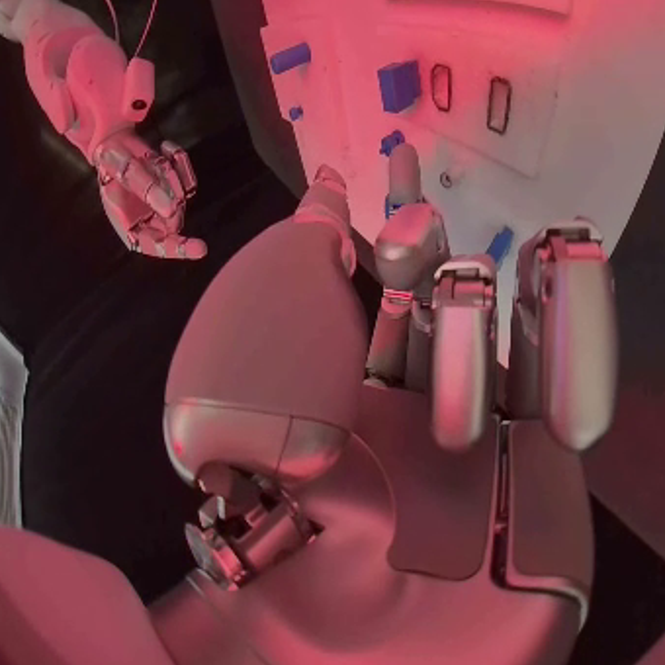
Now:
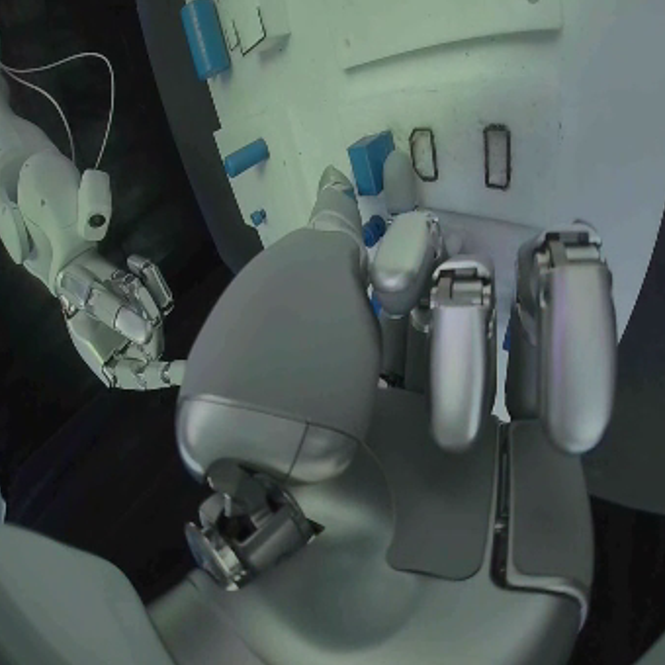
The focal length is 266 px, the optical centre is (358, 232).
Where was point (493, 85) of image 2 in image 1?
[504, 45]
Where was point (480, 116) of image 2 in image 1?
[489, 68]
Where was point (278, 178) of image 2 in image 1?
[318, 82]
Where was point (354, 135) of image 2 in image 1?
[386, 59]
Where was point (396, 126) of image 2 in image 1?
[422, 58]
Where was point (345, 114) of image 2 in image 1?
[381, 37]
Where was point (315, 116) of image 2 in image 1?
[356, 32]
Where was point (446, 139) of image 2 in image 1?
[460, 80]
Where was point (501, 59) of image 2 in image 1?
[515, 25]
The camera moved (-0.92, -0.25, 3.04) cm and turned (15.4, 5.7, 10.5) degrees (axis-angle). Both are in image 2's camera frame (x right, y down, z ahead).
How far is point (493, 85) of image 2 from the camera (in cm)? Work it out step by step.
In image 1: (504, 45)
Lens distortion: too large to triangulate
Depth by eye: about 9.5 cm
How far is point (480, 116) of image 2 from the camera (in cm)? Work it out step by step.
In image 1: (489, 68)
Lens distortion: too large to triangulate
Depth by eye: about 10.4 cm
